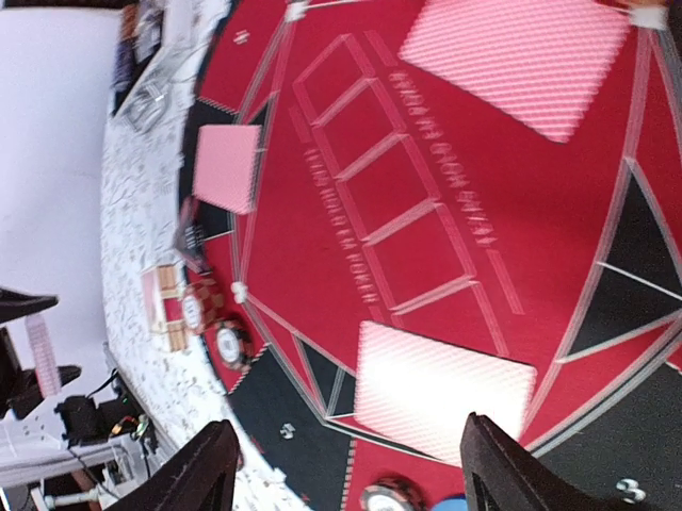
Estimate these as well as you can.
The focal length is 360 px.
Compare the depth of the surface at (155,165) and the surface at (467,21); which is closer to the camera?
the surface at (467,21)
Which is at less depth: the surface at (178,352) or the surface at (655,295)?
the surface at (655,295)
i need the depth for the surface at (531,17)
~115 mm
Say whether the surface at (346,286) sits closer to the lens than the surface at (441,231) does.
no
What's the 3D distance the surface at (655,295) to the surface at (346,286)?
~147 mm
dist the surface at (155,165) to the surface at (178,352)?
~215 mm
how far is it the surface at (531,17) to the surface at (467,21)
~30 mm
